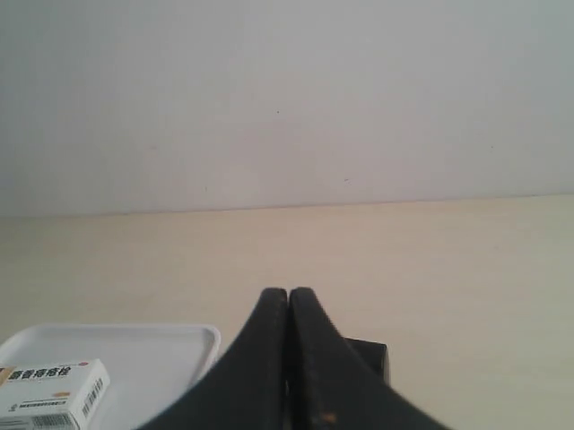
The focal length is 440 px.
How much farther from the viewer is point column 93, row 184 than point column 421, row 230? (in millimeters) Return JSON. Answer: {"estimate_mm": 214}
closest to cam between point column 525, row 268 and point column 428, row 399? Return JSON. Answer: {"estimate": "point column 428, row 399"}
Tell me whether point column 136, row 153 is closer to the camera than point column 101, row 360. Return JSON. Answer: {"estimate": false}
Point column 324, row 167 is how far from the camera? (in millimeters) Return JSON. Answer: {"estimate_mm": 651}
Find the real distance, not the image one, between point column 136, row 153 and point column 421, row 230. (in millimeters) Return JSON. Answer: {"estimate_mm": 456}
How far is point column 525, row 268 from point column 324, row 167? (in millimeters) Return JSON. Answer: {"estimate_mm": 296}
